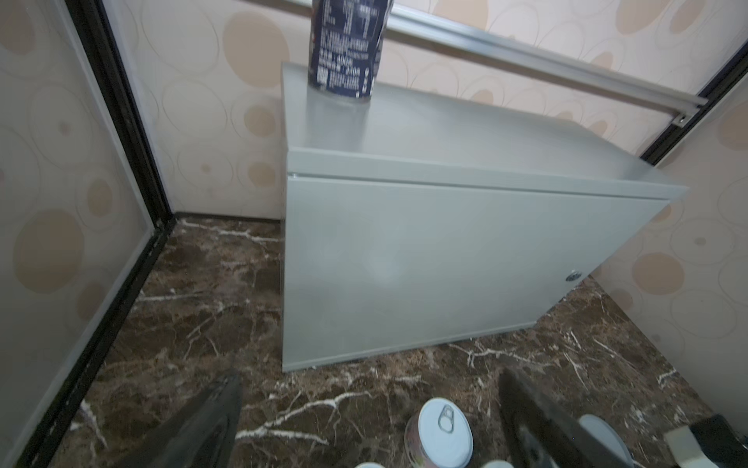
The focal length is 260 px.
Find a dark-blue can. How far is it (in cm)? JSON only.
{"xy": [349, 23], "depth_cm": 22.7}
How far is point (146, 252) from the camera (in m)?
0.537
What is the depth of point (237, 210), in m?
0.630
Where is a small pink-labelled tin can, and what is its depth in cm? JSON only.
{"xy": [437, 429], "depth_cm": 34.6}
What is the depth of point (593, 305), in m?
0.687
